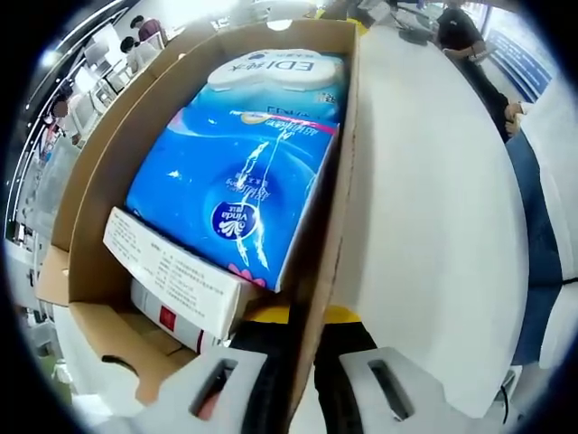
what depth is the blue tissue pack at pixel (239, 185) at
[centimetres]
It's roughly 8.5 centimetres from the lens.

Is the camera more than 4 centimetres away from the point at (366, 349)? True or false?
True

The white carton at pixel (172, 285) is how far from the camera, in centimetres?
Approximately 6.9 centimetres.

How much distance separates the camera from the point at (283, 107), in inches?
About 4.6 inches.

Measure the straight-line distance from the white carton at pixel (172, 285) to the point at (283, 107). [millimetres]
Roughly 128 millimetres.

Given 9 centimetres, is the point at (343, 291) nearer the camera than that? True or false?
False

